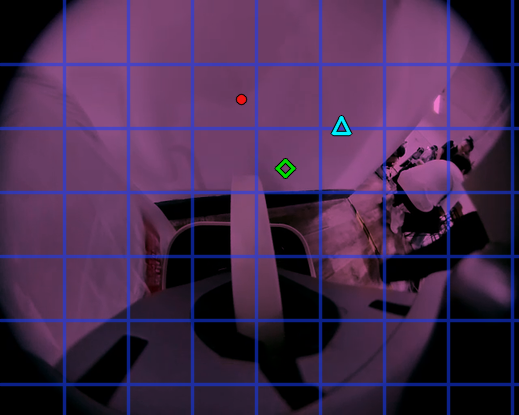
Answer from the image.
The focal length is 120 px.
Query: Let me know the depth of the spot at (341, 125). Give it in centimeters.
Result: 23.2
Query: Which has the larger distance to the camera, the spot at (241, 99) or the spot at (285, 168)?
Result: spot at (285, 168)
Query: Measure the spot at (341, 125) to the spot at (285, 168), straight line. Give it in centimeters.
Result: 18.1
